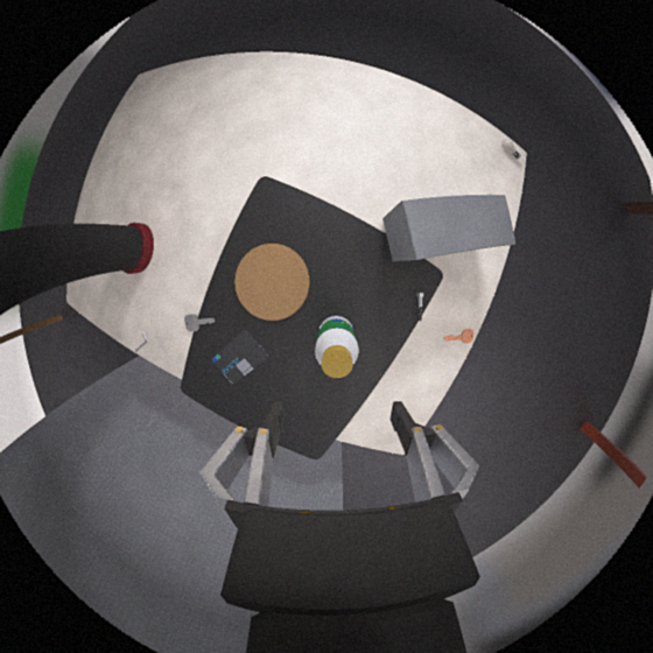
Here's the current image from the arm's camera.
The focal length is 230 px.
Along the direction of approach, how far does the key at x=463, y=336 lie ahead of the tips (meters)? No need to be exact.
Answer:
Looks like 0.16 meters.
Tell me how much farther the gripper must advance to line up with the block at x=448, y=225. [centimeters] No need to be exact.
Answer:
7 centimeters.
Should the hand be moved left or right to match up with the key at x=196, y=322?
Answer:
That's left.
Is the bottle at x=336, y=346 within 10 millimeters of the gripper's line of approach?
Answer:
No
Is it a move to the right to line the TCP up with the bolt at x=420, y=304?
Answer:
Yes
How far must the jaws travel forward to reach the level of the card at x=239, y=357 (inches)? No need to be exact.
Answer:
I'd say 7 inches.
